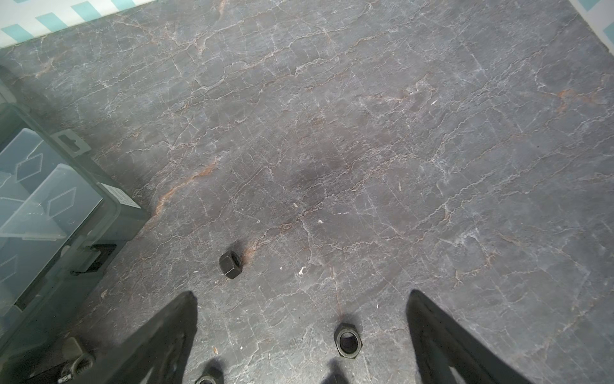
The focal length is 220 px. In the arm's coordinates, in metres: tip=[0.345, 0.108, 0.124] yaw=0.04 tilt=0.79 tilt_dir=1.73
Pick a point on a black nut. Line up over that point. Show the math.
Black nut: at (231, 266)
Spot straight below the gripper: (314, 281)
Gap right in the picture ~ -0.072 m
Gap up in the picture ~ 0.014 m
Picture right, in the arm's axes = (cos(yaw), sin(yaw)) = (cos(0.04), sin(0.04)) = (0.999, 0.040)
Picture up, in the arm's axes = (-sin(yaw), cos(yaw)) = (-0.040, 0.999)
Move = gap right * picture right + gap up * picture up = -0.072 * (0.999, 0.040) + 0.014 * (-0.040, 0.999) = (-0.072, 0.011) m
Target = tip + move = (0.345, 0.108) + (-0.072, 0.011) = (0.273, 0.119) m
Length of the move = sqrt((-0.072)**2 + 0.011**2) = 0.073 m
Lined up already (within 0.02 m)? 0.073 >= 0.02, so no
